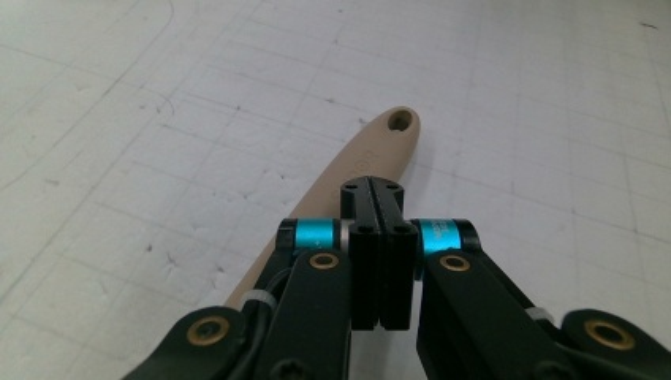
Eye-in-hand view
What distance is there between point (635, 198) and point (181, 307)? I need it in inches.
~7.1 in

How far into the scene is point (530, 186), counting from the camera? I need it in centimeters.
It's roughly 14.0 cm from the lens.

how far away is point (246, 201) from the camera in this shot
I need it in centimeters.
The camera is 12.6 cm from point (246, 201).

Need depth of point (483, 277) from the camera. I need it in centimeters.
Around 6.3 cm.

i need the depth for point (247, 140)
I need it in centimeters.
Estimated at 14.0 cm.

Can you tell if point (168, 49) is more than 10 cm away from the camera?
yes

